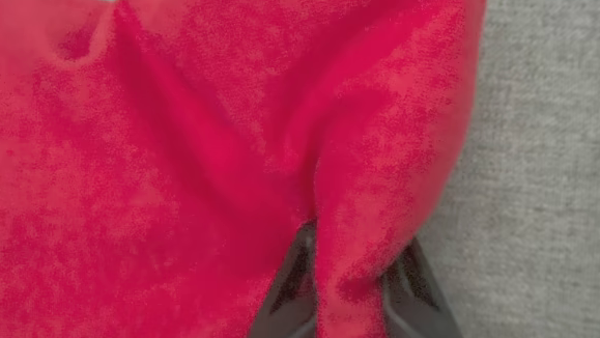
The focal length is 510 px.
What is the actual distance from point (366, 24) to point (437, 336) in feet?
0.17

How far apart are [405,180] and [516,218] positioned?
0.03 m

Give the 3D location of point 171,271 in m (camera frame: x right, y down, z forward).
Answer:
(-0.024, 0.019, 0.101)

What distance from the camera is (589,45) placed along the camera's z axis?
3.63 inches

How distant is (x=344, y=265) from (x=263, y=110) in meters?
0.03

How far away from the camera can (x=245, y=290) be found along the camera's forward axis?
0.10m

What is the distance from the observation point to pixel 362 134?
0.275ft

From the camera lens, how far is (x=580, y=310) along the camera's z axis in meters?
0.08

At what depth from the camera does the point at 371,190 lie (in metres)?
0.08

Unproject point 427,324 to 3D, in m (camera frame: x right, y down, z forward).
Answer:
(0.017, 0.021, 0.069)

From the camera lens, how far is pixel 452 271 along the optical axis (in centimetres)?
9.0

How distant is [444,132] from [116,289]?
68 millimetres

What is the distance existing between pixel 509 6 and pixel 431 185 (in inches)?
1.81

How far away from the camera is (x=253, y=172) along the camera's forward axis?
0.10 m

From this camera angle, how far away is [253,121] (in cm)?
9.5

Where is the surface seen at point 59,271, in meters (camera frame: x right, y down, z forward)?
(-0.045, 0.019, 0.102)

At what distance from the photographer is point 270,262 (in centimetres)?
9.8
